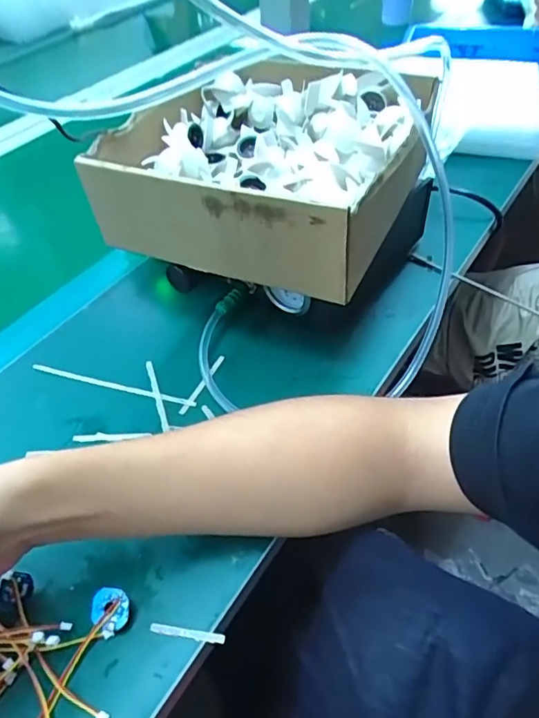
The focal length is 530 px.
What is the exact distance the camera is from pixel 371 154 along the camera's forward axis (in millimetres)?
343

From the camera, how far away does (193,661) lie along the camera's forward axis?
10.44 inches

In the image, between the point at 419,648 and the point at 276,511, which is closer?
the point at 276,511

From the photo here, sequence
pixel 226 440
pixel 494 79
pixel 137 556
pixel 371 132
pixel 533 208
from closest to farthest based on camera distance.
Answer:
pixel 226 440 → pixel 137 556 → pixel 371 132 → pixel 494 79 → pixel 533 208

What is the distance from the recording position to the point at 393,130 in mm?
371

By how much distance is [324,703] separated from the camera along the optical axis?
0.416 meters

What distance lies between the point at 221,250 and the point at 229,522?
0.556 ft

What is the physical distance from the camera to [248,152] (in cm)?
42.9

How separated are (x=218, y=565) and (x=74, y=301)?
9.67 inches

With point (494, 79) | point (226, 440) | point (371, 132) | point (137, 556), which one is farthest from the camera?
point (494, 79)

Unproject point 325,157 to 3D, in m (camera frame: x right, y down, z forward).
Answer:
(0.038, -0.140, 0.369)

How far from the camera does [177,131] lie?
41.2 centimetres

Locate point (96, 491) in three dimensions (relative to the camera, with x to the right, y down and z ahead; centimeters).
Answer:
(-8.0, 6.1, 24.7)

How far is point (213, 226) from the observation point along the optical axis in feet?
1.083

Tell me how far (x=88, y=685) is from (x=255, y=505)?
4.60 inches

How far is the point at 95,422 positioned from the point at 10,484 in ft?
0.450

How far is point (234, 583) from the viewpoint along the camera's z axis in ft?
0.946

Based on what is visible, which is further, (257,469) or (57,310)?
(57,310)

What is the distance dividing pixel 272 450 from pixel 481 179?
0.411m

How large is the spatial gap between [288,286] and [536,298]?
0.451 meters

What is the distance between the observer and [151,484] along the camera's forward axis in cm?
25.7

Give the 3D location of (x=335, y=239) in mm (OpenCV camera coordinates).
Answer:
(37, -68, 302)

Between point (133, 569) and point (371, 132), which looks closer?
point (133, 569)
